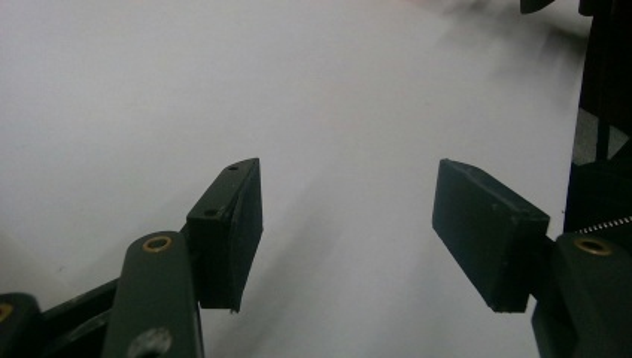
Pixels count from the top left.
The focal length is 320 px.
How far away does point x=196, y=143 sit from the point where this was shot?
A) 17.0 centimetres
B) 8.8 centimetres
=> A) 17.0 centimetres
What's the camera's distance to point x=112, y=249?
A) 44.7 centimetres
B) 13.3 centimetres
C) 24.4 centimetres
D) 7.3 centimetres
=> B) 13.3 centimetres
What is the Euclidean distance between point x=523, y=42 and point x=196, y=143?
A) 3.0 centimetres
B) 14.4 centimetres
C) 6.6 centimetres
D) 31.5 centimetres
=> D) 31.5 centimetres
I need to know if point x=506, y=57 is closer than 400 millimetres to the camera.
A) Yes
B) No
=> A) Yes
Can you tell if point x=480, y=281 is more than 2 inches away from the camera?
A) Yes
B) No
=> A) Yes
